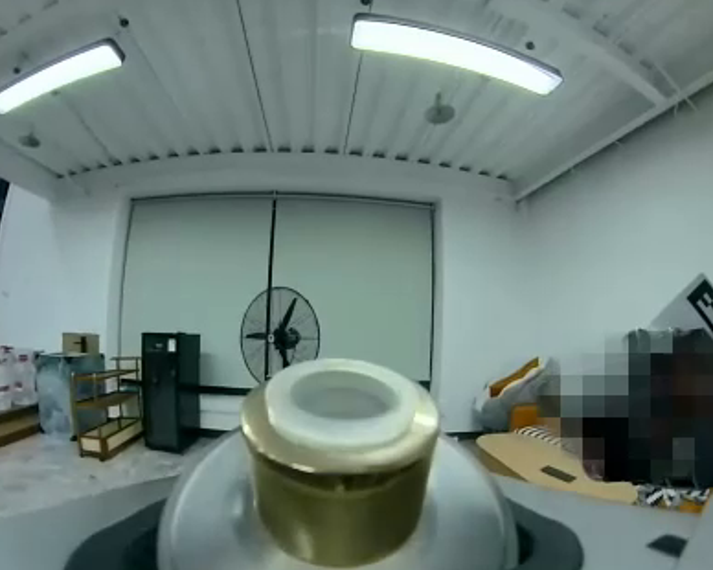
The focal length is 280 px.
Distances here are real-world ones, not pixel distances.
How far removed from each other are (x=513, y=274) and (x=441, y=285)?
928mm

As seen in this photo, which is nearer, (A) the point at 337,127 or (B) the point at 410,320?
(A) the point at 337,127

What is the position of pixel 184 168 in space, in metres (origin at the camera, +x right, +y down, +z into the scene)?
(-1.852, -1.355, 2.698)

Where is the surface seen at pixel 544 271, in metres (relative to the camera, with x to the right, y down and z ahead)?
(2.077, -0.205, 2.823)

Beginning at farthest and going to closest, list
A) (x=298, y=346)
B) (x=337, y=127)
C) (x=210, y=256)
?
(x=210, y=256)
(x=337, y=127)
(x=298, y=346)

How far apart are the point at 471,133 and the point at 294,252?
2.114 metres

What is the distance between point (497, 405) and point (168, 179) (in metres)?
4.094

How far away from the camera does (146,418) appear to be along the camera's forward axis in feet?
6.160

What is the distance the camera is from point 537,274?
2939 millimetres

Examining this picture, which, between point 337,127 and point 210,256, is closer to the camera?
point 337,127

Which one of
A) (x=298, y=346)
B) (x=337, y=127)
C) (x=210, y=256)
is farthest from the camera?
(x=210, y=256)

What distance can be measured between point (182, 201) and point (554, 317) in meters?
4.304

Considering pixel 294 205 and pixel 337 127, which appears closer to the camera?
pixel 337 127

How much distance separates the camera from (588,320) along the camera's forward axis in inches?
86.68

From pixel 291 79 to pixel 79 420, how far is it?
3.408 meters

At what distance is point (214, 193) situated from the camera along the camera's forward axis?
9.636 feet

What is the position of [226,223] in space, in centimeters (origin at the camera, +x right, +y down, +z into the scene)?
(-142.5, -72.1, 291.8)

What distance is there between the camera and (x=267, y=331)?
83.50 inches

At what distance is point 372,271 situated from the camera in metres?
3.050

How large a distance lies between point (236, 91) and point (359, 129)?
112.8cm

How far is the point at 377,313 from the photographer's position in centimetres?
297.9

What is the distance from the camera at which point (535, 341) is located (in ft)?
9.289

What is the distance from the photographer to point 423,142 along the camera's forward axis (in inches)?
104.84
